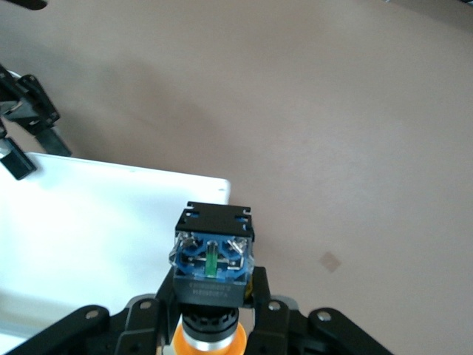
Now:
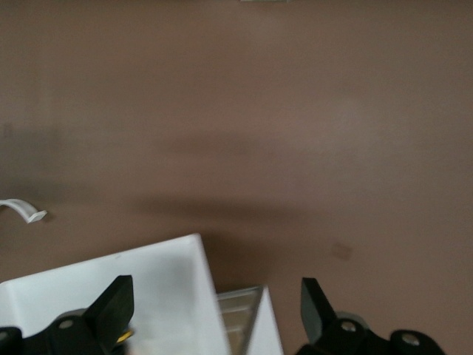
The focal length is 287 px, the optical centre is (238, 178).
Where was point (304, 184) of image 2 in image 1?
[321, 184]
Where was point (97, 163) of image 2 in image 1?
[122, 75]
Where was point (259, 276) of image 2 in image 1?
hidden
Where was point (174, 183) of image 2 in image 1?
[194, 129]
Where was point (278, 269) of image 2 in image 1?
[261, 255]
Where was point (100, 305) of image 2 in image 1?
on the gripper
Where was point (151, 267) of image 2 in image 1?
[163, 195]
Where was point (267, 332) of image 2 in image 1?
hidden
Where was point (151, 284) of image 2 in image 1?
[155, 213]
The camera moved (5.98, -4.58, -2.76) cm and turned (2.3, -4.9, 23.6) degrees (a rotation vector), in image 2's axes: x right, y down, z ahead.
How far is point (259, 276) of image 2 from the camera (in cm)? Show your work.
Match in image 1: hidden, so can't triangulate
Depth by eye ≈ 50.0 cm
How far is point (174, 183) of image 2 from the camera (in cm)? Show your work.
Match in image 1: (194, 129)
Lens distortion: small
With the camera's turn undone = (194, 129) rotated by (-2.3, 4.9, -23.6) degrees = (205, 157)
Shift in x = 205 − 174 = 31 px
Pixels from centre = 205 − 238 = -33 px
Depth = (focal length × move right − pixels from centre × move ahead) ÷ shift = (287 × 5.98 − (-33) × (-2.76)) ÷ 31 = (1716.26 − 91.08) ÷ 31 = 1625.18 ÷ 31 = 52.4 cm
